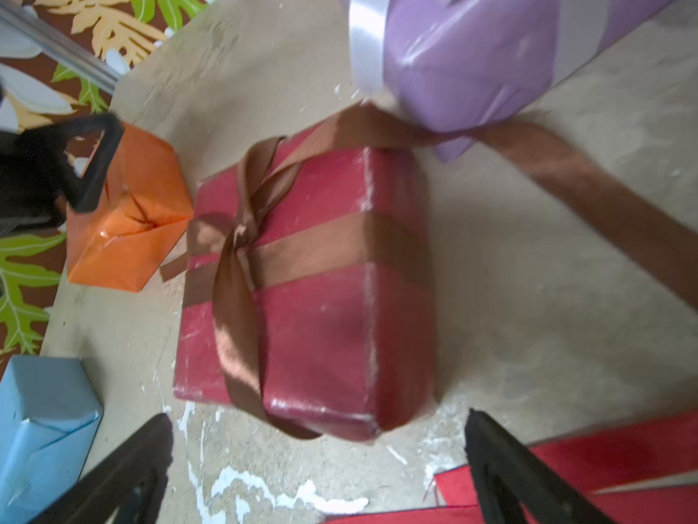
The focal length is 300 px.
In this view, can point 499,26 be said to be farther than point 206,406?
No

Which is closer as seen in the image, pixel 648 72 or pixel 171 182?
pixel 648 72

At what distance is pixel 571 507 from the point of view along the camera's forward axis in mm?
66

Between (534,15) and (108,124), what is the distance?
0.842ft

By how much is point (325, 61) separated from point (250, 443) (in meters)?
0.308

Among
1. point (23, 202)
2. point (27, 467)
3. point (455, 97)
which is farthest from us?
point (27, 467)

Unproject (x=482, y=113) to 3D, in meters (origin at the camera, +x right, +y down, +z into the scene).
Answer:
(0.067, -0.071, 0.160)

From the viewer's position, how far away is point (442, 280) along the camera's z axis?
17.8 cm

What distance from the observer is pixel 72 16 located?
51.0cm

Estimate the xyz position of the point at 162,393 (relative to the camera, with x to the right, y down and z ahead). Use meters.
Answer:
(-0.194, 0.126, 0.288)

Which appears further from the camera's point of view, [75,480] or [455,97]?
[75,480]

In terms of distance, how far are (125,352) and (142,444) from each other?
13.83 inches

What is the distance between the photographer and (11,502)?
27.9cm

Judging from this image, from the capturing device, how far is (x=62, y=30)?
0.536 m

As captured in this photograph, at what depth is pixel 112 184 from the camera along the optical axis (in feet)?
0.891

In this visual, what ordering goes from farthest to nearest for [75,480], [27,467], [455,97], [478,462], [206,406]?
[75,480] → [27,467] → [206,406] → [455,97] → [478,462]

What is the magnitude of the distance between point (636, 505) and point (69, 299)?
706mm

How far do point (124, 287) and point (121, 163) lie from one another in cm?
13.7

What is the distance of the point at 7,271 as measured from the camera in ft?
1.650

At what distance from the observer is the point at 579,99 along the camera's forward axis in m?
0.166

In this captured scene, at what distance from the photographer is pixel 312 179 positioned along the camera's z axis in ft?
0.461

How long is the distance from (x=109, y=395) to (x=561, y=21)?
50.3 cm

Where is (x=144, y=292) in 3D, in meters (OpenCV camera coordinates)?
(-0.257, 0.036, 0.347)
